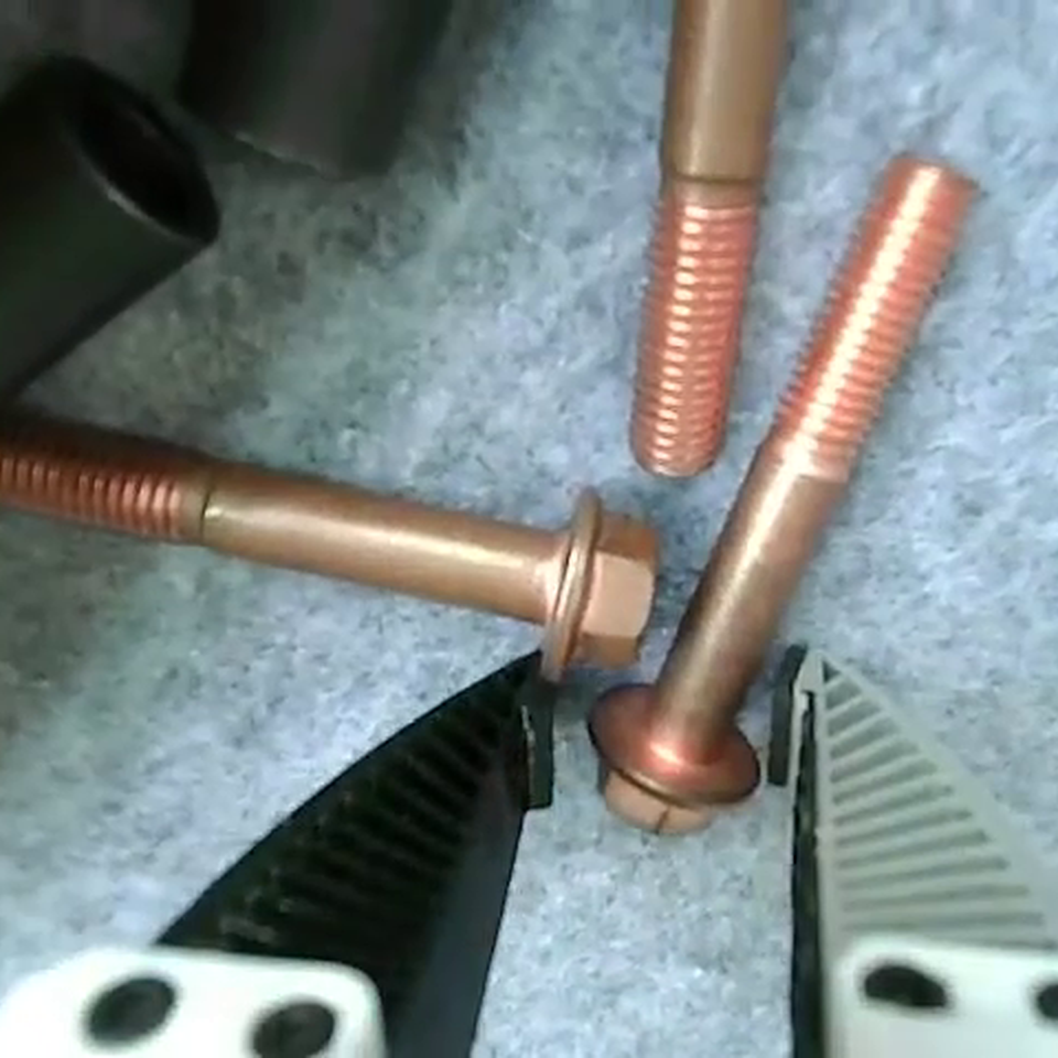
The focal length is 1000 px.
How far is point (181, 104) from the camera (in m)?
0.082
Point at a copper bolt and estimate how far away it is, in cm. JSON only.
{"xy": [673, 743], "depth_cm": 11.4}
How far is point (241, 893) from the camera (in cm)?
8.3
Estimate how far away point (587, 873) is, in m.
0.137
